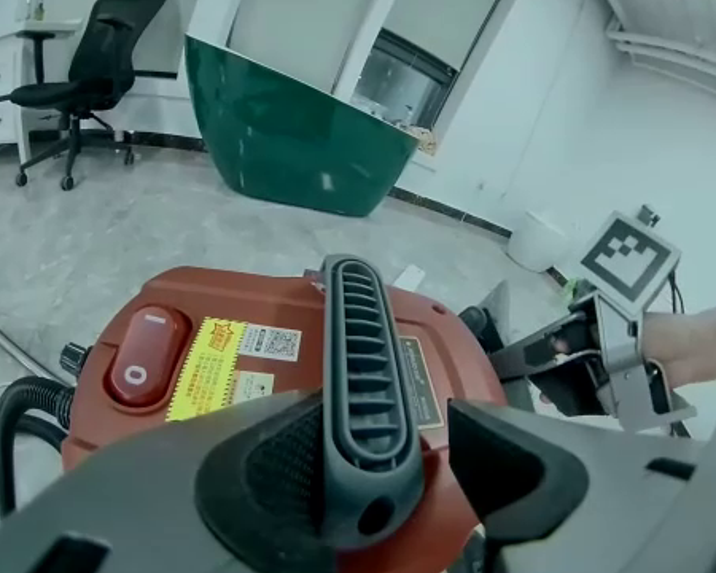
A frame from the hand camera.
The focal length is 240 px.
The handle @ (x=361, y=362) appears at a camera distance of 99 mm.
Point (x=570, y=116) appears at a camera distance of 1480 mm.
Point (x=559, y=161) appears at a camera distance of 1778 mm.
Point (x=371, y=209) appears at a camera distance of 1364 mm.
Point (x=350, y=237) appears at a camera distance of 1143 mm.
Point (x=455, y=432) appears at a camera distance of 79 mm.
